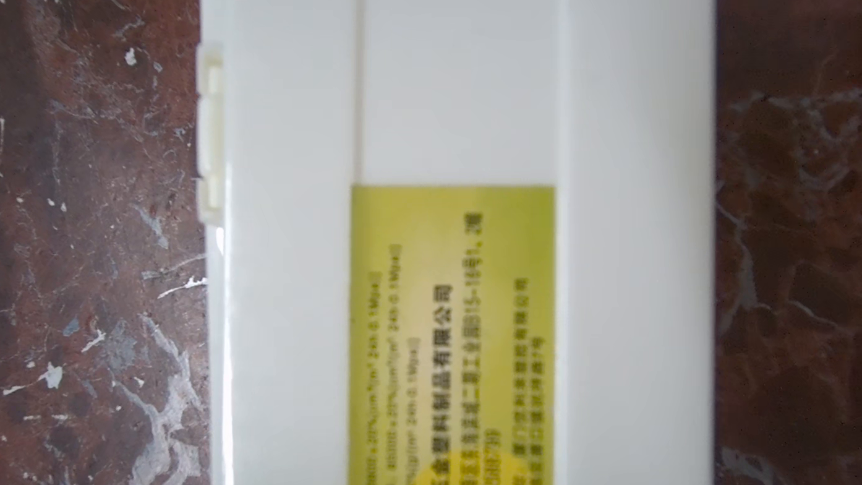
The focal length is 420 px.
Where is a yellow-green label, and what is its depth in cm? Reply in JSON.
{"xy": [454, 251], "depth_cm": 6.0}
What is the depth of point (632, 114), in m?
0.058
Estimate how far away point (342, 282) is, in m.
0.059
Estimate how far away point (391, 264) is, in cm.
6.0
